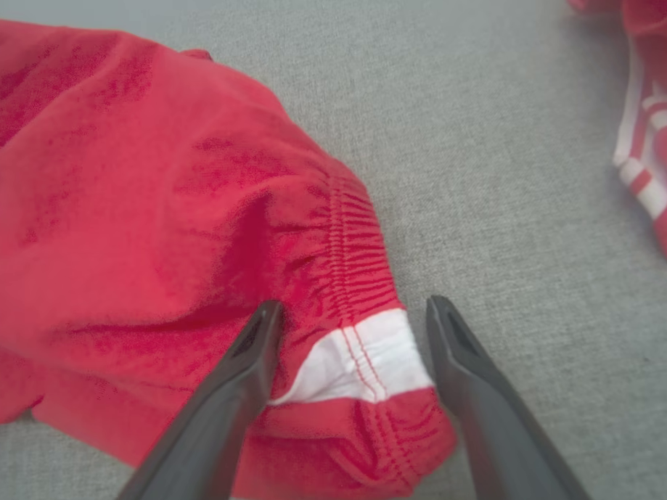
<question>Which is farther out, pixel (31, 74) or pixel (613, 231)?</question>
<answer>Pixel (31, 74)</answer>
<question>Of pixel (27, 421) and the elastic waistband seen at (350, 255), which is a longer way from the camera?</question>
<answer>Pixel (27, 421)</answer>
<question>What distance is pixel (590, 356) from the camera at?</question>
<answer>3 inches</answer>
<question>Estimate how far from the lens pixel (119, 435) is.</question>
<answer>4 inches</answer>
